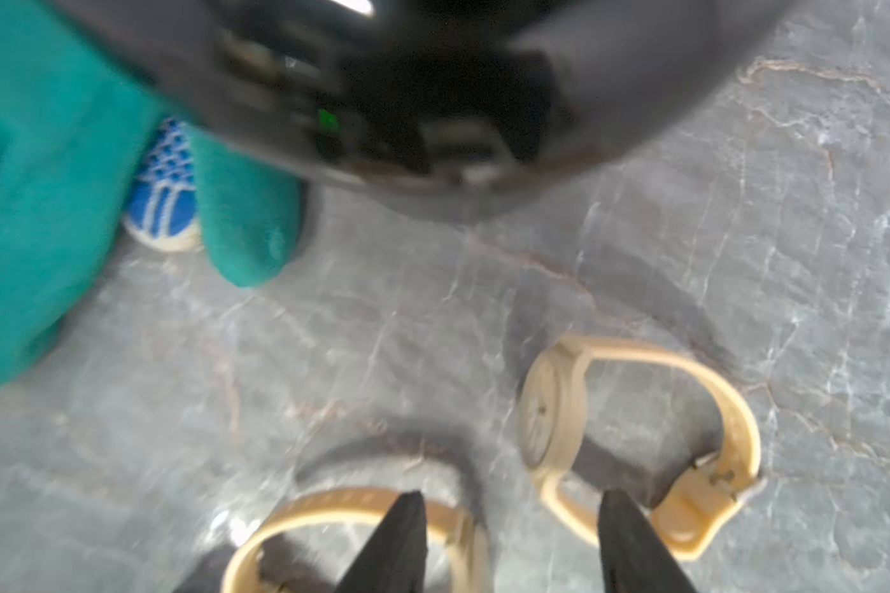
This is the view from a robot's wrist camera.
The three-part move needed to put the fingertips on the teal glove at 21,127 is 12.3 centimetres left, 7.0 centimetres up and 5.1 centimetres forward.
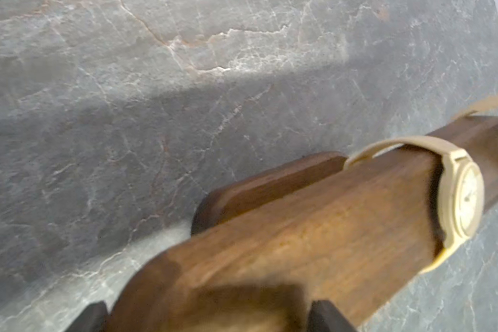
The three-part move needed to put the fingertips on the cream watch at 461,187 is 10.4 centimetres right, 1.4 centimetres up and 4.4 centimetres forward.
